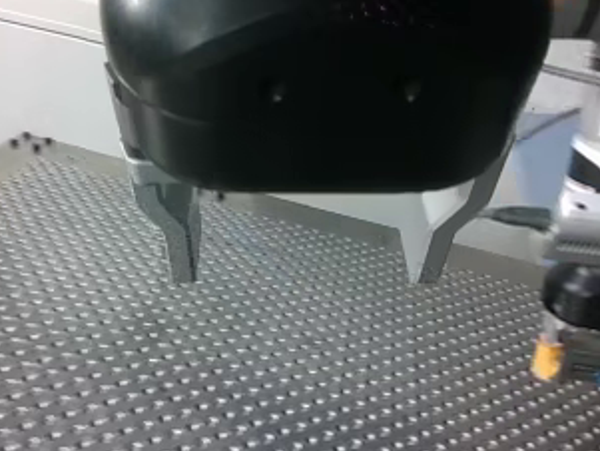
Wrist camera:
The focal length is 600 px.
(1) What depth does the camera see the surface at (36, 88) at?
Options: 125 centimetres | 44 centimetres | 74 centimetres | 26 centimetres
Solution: 125 centimetres
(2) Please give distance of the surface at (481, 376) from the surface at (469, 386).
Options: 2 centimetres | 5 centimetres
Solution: 2 centimetres
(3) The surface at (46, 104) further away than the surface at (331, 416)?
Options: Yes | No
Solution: Yes
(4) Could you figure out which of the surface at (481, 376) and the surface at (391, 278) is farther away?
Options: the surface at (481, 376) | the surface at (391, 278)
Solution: the surface at (391, 278)
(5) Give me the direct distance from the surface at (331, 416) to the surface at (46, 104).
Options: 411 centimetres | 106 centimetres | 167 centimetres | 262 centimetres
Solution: 106 centimetres
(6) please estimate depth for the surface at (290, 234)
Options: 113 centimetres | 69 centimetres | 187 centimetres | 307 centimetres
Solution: 69 centimetres
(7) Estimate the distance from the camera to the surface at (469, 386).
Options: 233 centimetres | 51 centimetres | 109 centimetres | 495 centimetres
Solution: 51 centimetres
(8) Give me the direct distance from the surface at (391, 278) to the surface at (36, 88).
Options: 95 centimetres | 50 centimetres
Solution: 95 centimetres
